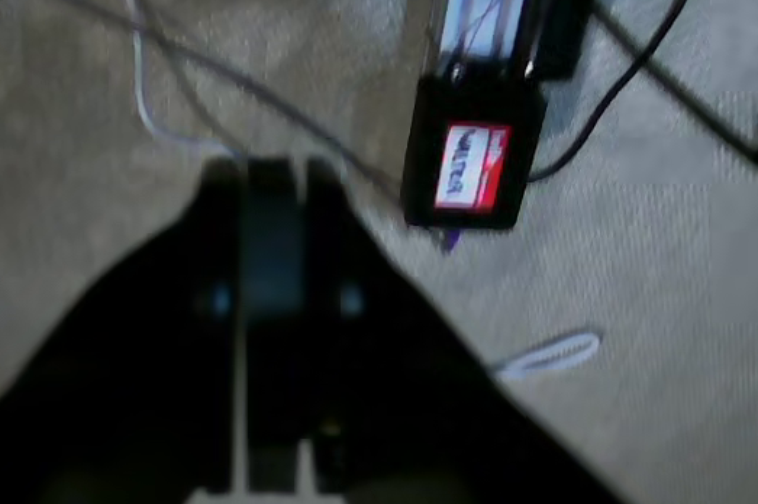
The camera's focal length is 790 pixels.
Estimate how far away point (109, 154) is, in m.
0.750
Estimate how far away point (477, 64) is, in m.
0.654
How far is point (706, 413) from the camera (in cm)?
91.9
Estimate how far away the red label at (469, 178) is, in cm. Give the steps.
Physical span ≈ 7.8 cm
Endpoints: (464, 212), (480, 123)
Apparent span = √((480 - 464)² + (212 - 123)²) = 90 px
Depth = focal length × physical span / apparent span = 790 × 7.8 / 90 = 68.5 cm
